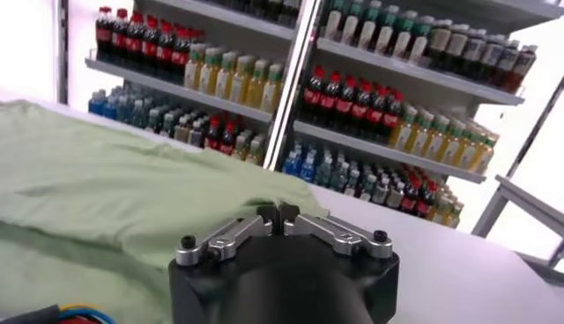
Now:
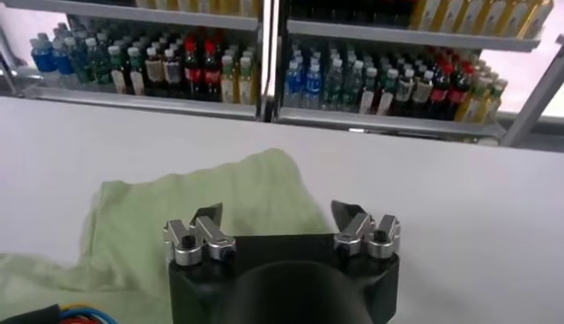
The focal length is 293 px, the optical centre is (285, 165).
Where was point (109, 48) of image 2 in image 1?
[150, 111]
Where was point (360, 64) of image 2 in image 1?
[346, 165]
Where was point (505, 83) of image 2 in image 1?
[462, 205]
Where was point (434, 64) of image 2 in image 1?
[407, 179]
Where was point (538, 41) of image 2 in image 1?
[485, 177]
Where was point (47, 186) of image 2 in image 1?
[132, 166]
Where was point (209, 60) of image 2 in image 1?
[226, 136]
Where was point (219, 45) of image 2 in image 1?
[237, 127]
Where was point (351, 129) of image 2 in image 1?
hidden
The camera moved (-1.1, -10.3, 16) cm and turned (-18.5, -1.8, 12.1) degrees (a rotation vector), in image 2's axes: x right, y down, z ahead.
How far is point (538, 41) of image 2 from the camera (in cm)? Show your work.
Same point in image 1: (485, 177)
Lens distortion: small
With the camera's turn undone = (485, 177) rotated by (18.5, 1.8, -12.1) degrees = (500, 32)
Shift in x = 500 − 538 = -38 px
Pixels from centre = 500 − 285 = 215 px
Depth = (focal length × move right − pixels from centre × move ahead) / shift = (293 × (-1.1) − 215 × 16) / (-38) = (-322.3 − 3440) / (-38) = -3762.3 / (-38) = 99.0 cm
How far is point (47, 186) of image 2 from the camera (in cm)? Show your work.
Same point in image 1: (132, 166)
Lens distortion: small
With the camera's turn undone = (132, 166) rotated by (18.5, 1.8, -12.1) degrees = (132, 102)
Shift in x = 132 − 47 = 85 px
Pixels from centre = 132 − 285 = -153 px
Depth = (focal length × move right − pixels from centre × move ahead) / shift = (293 × (-1.1) − (-153) × 16) / 85 = (-322.3 − (-2448)) / 85 = 2125.7 / 85 = 25.0 cm
